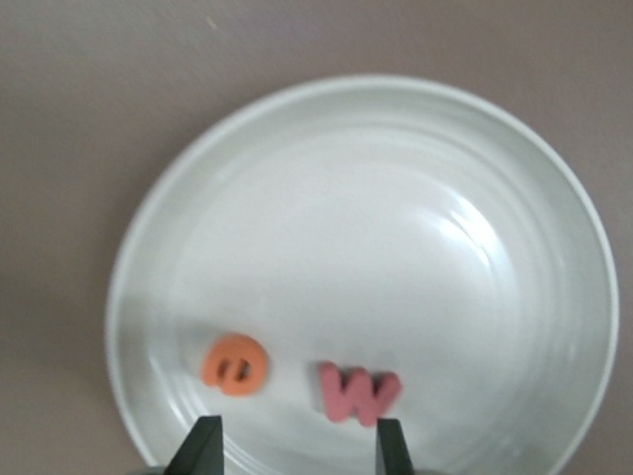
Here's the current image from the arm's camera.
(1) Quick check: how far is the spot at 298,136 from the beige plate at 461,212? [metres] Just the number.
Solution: 0.073
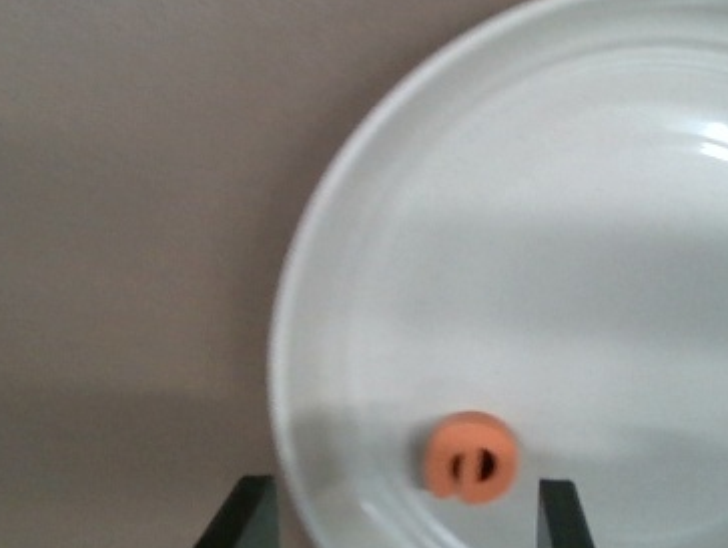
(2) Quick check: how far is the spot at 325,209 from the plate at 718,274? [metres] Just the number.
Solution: 0.105
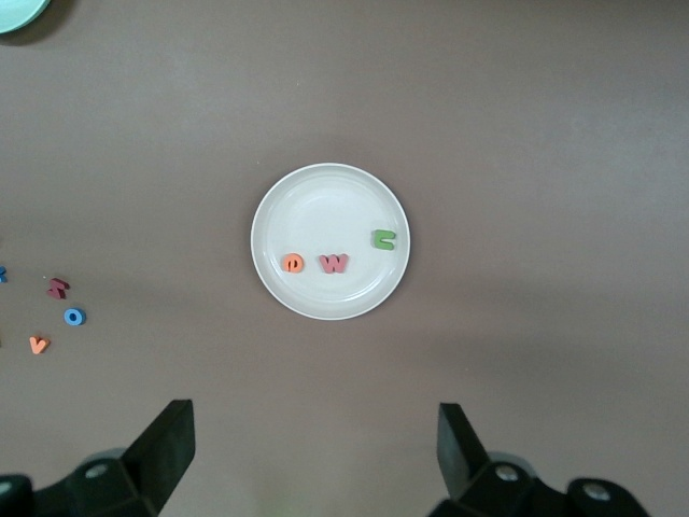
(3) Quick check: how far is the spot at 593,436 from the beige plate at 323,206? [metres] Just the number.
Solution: 0.494
